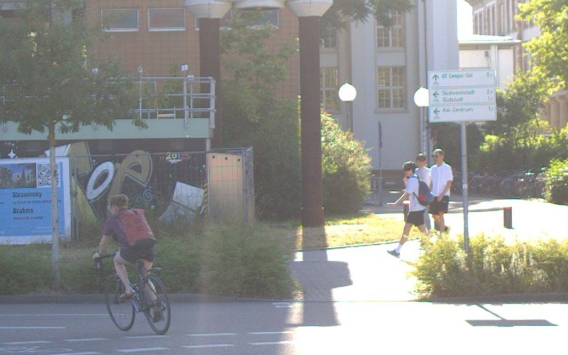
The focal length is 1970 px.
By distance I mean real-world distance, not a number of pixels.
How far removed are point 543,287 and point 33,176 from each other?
1442 cm

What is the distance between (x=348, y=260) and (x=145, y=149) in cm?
731

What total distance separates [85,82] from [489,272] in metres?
6.77

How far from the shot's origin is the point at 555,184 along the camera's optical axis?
2808 inches

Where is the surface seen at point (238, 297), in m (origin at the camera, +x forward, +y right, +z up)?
(29.42, -0.68, -1.78)

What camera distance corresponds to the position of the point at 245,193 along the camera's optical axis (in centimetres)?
4160

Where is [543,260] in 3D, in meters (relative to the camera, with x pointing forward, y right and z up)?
(29.31, 3.83, -1.23)

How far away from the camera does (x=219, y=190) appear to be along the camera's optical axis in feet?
135

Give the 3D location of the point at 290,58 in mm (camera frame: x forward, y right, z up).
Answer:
(57297, 193, 3420)

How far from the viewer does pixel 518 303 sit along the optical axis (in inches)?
1076

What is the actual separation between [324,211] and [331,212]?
157mm

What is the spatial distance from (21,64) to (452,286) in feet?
25.3

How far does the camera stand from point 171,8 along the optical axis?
6862 centimetres

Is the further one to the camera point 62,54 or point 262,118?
point 262,118

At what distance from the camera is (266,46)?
184ft

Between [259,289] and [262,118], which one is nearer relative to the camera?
[259,289]

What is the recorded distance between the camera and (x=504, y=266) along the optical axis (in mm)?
28999

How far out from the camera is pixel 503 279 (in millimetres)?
28966

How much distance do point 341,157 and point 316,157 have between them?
902mm

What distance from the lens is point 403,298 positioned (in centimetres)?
2919
